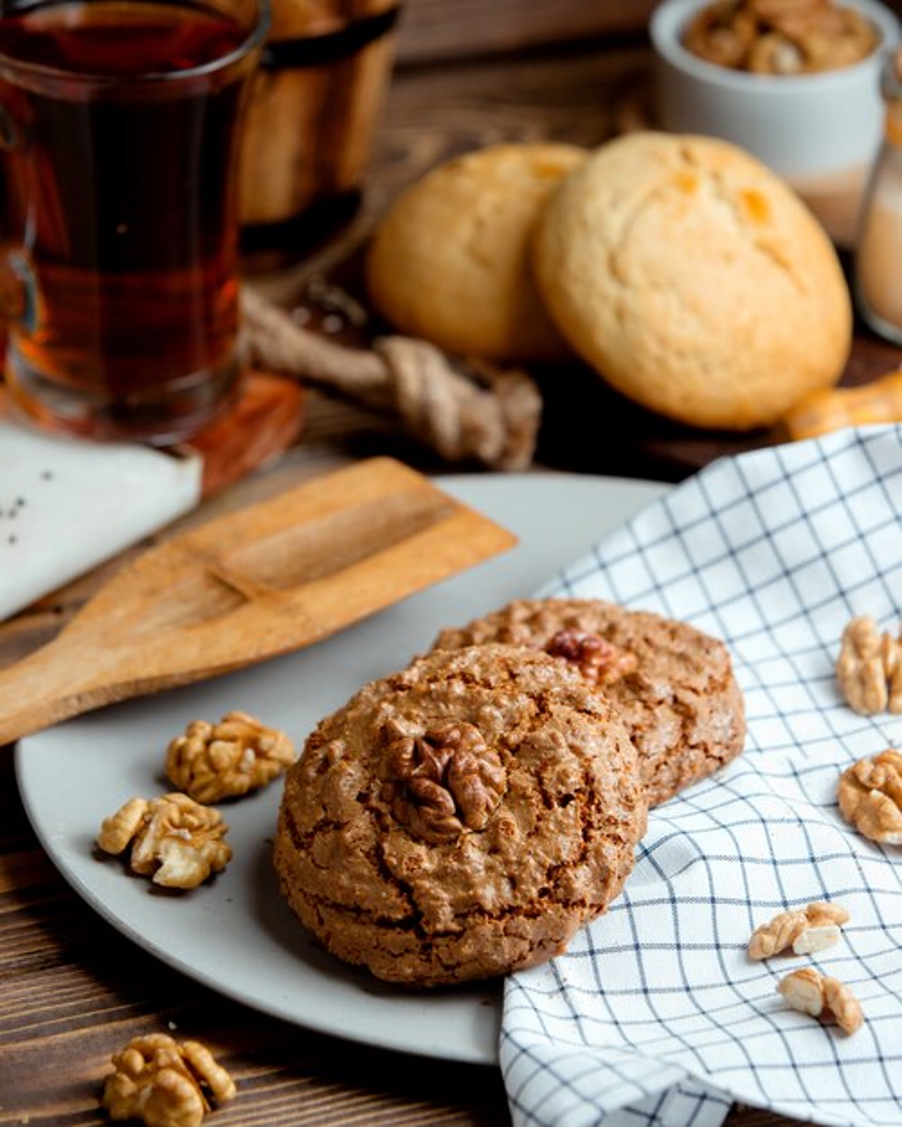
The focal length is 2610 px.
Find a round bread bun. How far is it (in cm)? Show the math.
Pixel: (694, 281)
Edges: (564, 184), (834, 382)
Size in the image = √((834 − 564)² + (382 − 184)²) = 335 px
Real size ≈ 10.0 cm
Distance from the camera = focal length × real size ÷ size in the image = 2610 × 10.0 ÷ 335 = 77.9 cm
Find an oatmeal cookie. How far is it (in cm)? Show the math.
Pixel: (461, 816)
Edges: (288, 902), (623, 733)
Size in the image = √((623 − 288)² + (902 − 733)²) = 375 px
Real size ≈ 8.3 cm
Distance from the camera = focal length × real size ÷ size in the image = 2610 × 8.3 ÷ 375 = 57.8 cm
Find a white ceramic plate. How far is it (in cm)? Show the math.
Pixel: (292, 701)
Edges: (157, 955), (562, 474)
Size in the image = √((562 − 157)² + (955 − 474)²) = 629 px
Real size ≈ 15.1 cm
Distance from the camera = focal length × real size ÷ size in the image = 2610 × 15.1 ÷ 629 = 62.7 cm
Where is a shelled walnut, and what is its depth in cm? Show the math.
Pixel: (168, 839)
Edges: (101, 825), (231, 852)
Size in the image = √((231 − 101)² + (852 − 825)²) = 133 px
Real size ≈ 3.1 cm
Distance from the camera = focal length × real size ÷ size in the image = 2610 × 3.1 ÷ 133 = 60.8 cm
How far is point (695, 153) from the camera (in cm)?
79.5
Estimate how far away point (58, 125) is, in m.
0.712
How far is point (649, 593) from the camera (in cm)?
69.6
